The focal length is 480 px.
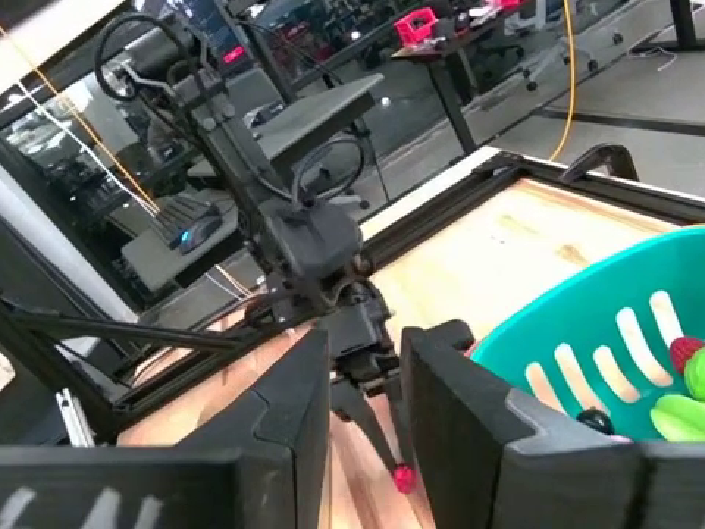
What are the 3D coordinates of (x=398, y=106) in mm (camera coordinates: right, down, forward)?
(341, -1184, 3604)

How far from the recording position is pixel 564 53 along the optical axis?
137.21 inches

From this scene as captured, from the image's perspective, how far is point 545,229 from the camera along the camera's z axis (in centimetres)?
58.9

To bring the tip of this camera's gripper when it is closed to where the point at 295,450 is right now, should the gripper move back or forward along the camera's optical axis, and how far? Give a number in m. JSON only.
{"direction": "back", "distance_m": 0.049}

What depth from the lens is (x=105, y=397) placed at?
0.688 m

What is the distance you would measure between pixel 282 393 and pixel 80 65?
3593 millimetres

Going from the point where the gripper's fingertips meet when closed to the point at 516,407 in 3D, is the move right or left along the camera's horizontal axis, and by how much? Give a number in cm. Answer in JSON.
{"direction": "right", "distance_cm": 1.9}

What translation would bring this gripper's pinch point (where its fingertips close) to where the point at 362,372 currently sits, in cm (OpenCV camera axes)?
(0.3, 7.2, 29.4)

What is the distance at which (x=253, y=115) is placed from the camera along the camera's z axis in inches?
63.59

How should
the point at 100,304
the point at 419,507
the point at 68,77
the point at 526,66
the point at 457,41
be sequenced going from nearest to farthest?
the point at 419,507
the point at 457,41
the point at 68,77
the point at 100,304
the point at 526,66

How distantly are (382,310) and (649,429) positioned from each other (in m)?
0.208

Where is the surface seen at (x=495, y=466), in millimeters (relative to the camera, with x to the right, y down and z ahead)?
(18, 26, 61)

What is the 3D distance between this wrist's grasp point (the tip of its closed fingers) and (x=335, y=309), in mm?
310

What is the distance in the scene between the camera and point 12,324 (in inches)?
23.84

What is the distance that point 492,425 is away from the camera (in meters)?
0.064

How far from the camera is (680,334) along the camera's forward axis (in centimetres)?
36.1

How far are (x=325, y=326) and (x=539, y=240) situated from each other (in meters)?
0.309

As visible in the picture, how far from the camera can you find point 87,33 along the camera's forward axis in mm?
2885

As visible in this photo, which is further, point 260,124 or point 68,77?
point 68,77

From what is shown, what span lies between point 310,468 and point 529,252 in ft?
1.782

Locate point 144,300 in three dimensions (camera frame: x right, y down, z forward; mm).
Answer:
(-1530, 265, 3419)

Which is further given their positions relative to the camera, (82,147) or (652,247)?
(82,147)

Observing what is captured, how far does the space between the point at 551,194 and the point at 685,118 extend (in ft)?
6.749

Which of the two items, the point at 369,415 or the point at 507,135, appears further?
the point at 507,135

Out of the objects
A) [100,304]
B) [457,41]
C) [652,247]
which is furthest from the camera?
[100,304]

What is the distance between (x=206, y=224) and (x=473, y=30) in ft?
5.656

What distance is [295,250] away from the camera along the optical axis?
411 mm
